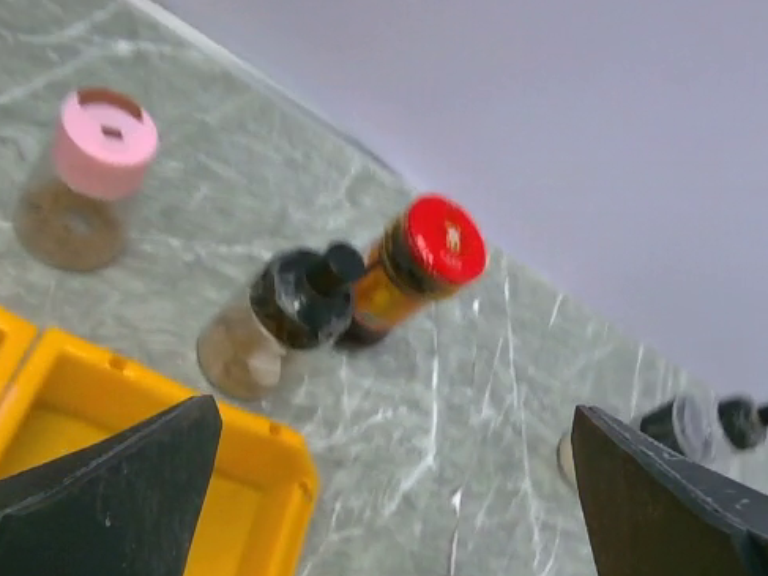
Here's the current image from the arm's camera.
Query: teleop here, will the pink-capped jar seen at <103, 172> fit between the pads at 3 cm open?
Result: No
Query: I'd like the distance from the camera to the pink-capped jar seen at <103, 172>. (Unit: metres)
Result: Approx. 0.314 m
